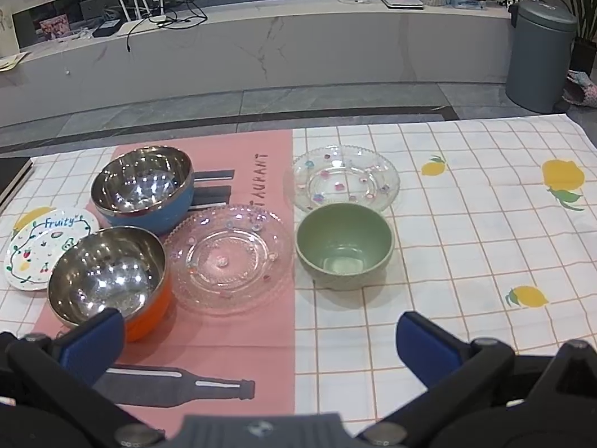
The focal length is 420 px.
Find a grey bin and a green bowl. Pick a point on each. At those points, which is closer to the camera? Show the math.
Grey bin: at (544, 30), depth ≈ 114.3 cm
Green bowl: at (344, 242), depth ≈ 45.1 cm
Depths: 45.1 < 114.3
Closer to the camera: green bowl
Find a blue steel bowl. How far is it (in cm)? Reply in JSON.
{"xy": [143, 188], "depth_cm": 52.5}
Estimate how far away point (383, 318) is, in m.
0.396
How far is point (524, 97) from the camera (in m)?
1.373
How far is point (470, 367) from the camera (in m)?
0.075
